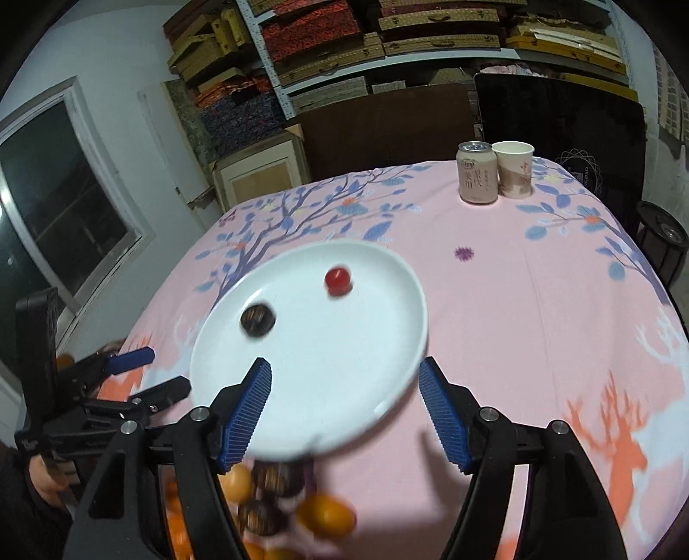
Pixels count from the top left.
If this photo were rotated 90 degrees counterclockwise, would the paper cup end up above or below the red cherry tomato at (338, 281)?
Above.
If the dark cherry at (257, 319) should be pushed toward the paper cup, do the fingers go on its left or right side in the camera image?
Left.
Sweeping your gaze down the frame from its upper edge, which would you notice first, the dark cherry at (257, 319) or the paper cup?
The paper cup.
